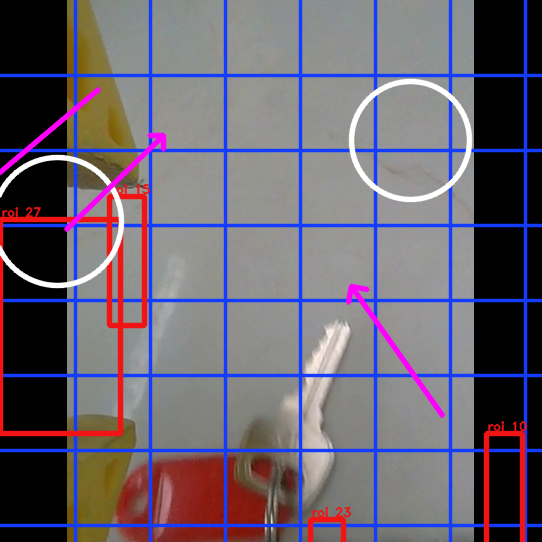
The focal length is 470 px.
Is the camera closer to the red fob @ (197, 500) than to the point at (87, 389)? yes
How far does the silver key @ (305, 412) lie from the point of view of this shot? ~12.9 centimetres
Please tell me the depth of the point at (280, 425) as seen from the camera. ~12.8 centimetres
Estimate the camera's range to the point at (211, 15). ~24.8 centimetres
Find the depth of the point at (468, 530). ~10.5 centimetres
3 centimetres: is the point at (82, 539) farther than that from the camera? yes
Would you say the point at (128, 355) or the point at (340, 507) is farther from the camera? the point at (128, 355)
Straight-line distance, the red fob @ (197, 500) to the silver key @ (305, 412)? ~3.7 centimetres
